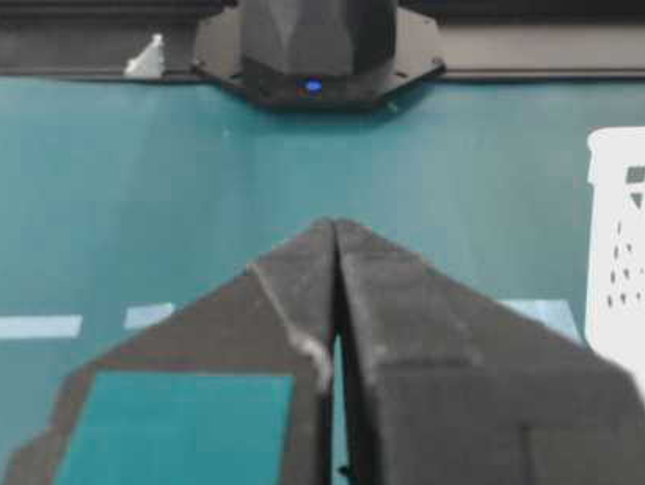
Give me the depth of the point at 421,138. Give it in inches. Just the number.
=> 29.5
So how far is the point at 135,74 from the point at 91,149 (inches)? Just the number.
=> 4.1
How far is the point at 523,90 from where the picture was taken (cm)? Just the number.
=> 81.7
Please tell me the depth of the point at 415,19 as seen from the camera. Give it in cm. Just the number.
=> 88.1
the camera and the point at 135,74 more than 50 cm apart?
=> yes
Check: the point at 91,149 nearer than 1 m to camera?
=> yes
